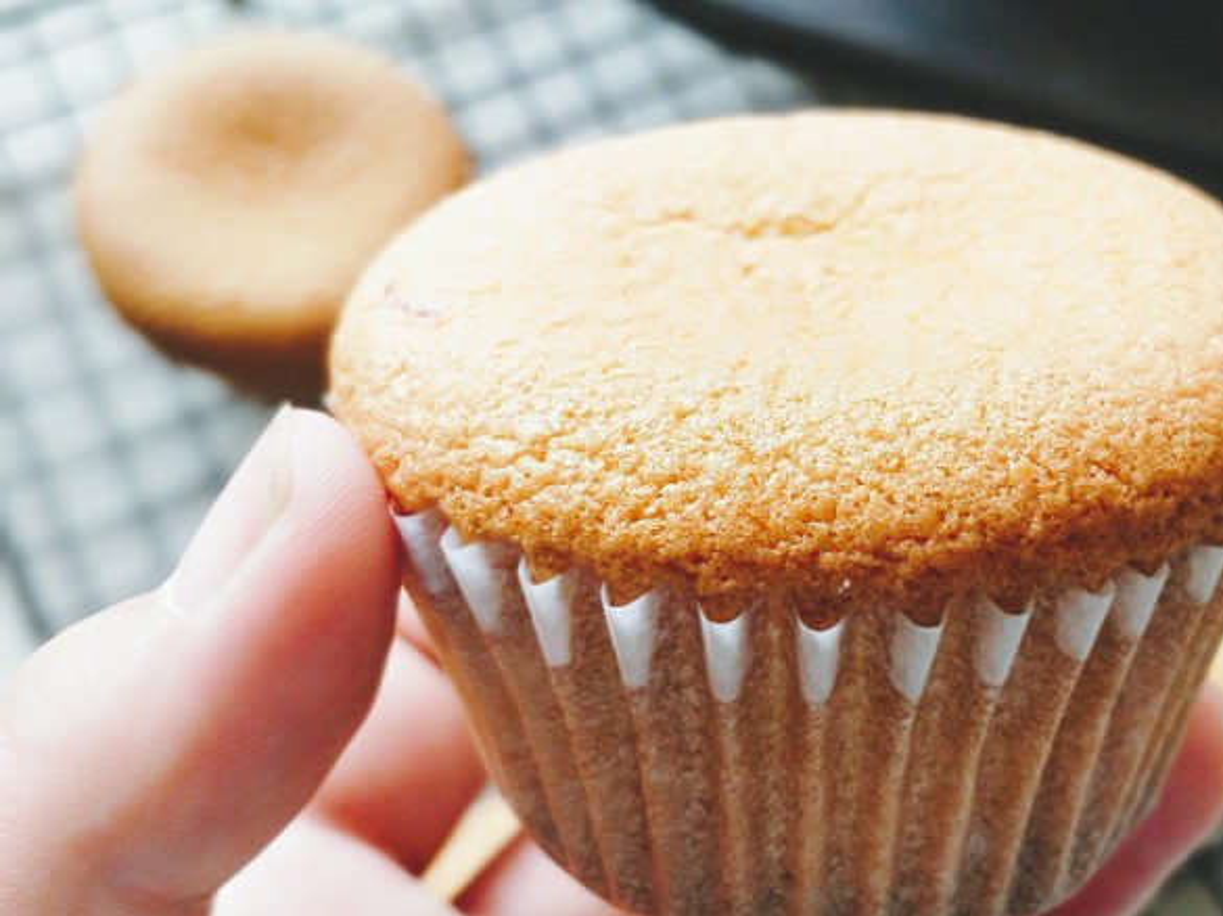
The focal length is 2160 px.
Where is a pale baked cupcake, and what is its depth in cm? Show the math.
Position in the image: (258, 197)
Edge pixels: (120, 310), (404, 76)
Span in pixels = √((404 - 120)² + (310 - 76)²) = 368 px
Physical span ≈ 6.0 cm
Depth = focal length · physical span / span in pixels = 2160 · 6.0 / 368 = 35.2 cm
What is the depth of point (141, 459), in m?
0.382
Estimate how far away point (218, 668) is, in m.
0.213
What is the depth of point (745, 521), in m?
0.201
